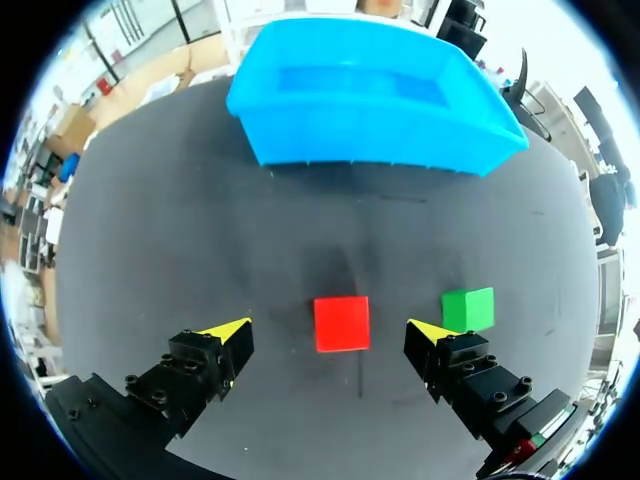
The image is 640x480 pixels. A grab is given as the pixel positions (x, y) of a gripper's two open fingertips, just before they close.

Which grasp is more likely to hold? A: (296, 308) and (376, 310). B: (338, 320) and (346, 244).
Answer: A

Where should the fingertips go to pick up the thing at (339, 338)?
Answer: [[299, 320], [376, 317]]

